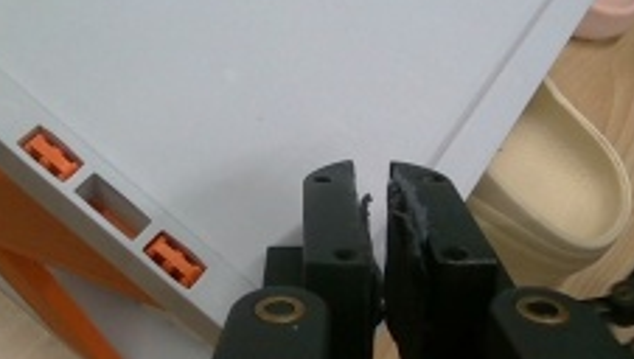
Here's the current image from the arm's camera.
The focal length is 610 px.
How far from the spot at pixel (x=293, y=220) is the top panel near (x=180, y=26)? No need to be exact.
roughly 2 inches
In terms of distance to the camera, which is greater: the spot at pixel (x=528, y=60) or the top panel near (x=180, y=26)?
the spot at pixel (x=528, y=60)
Which lies at a shorter distance from the camera: the spot at pixel (x=528, y=211) or the spot at pixel (x=276, y=82)?
the spot at pixel (x=276, y=82)
what depth is the spot at pixel (x=295, y=91) at
No need to be exact.
roughly 4 inches
What depth does the camera see the spot at pixel (x=208, y=79) at? No need to be exact.
roughly 5 inches
Measure how far the spot at pixel (x=60, y=26) and the spot at pixel (x=295, y=91) are from each other. No need to be exact.
roughly 2 inches
Tell me how far into the scene the spot at pixel (x=293, y=220) sits, measured from the camera. No need to be exact.
roughly 4 inches
